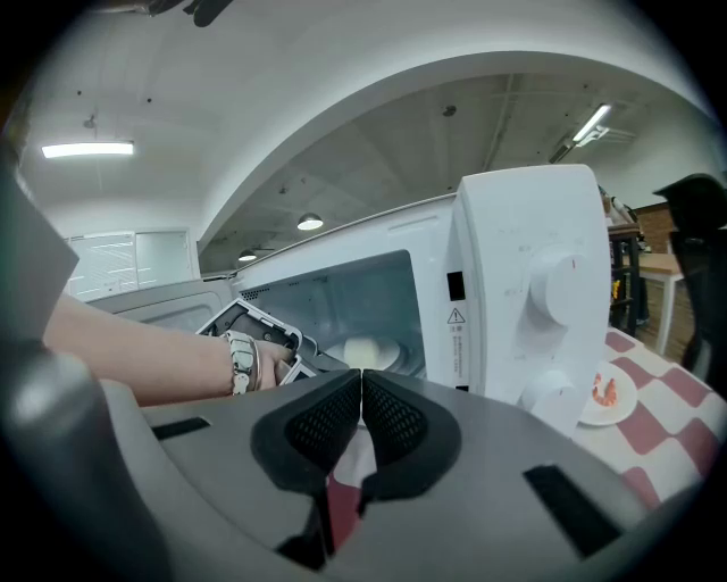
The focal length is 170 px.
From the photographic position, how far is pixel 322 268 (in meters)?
0.172

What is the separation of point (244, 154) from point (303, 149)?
81.7 centimetres

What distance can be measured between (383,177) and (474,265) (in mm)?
5118

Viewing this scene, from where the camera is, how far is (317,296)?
44.8 cm

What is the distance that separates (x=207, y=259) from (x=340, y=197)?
459.1 centimetres

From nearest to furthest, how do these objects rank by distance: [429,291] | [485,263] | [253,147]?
[485,263] → [429,291] → [253,147]

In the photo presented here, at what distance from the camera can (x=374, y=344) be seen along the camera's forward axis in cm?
28.9

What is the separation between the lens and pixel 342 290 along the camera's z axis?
46.2 cm

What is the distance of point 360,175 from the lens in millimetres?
3916

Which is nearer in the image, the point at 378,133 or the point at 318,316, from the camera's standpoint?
the point at 318,316

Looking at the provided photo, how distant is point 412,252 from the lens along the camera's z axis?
131mm

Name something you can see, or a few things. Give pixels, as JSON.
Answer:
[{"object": "small dish", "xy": [604, 391]}, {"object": "control panel", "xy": [534, 283]}]

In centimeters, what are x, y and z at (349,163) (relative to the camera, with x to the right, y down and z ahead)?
(-34.2, -283.0, 333.4)

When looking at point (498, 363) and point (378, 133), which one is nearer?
point (498, 363)

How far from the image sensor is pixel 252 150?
125.1 cm

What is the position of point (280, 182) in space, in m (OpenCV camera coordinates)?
(-1.890, -2.389, 3.248)

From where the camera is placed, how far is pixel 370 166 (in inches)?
141.86

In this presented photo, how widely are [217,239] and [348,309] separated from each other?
20.902ft
